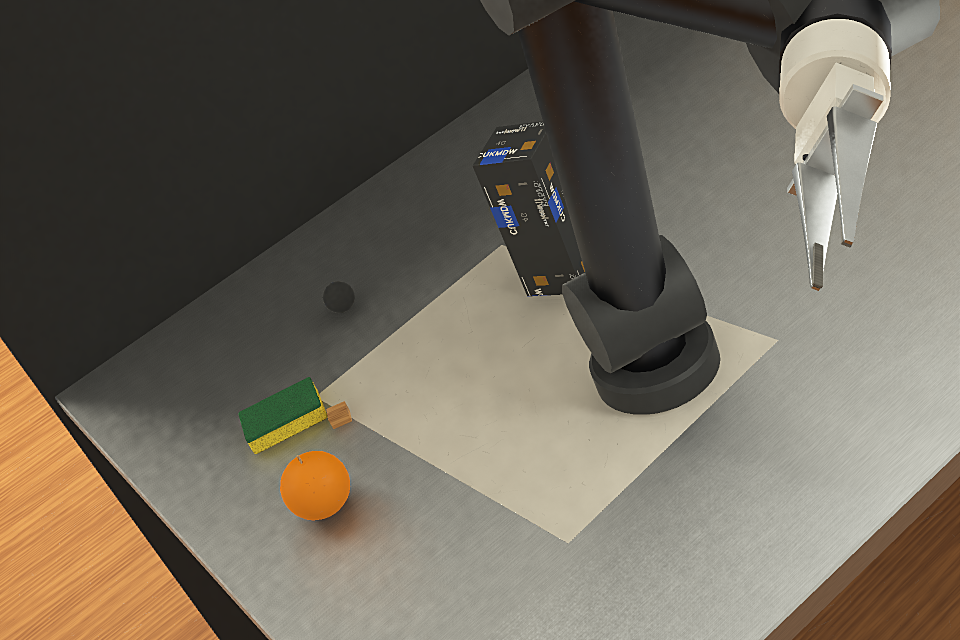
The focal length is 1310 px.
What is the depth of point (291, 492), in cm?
129.1
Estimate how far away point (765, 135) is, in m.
1.599
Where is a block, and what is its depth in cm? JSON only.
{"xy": [339, 415], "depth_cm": 143.1}
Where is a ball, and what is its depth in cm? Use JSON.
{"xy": [338, 297], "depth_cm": 159.7}
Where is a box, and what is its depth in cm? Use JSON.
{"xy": [529, 207], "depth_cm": 141.6}
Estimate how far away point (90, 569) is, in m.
2.494
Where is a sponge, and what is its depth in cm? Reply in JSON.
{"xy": [282, 415], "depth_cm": 145.1}
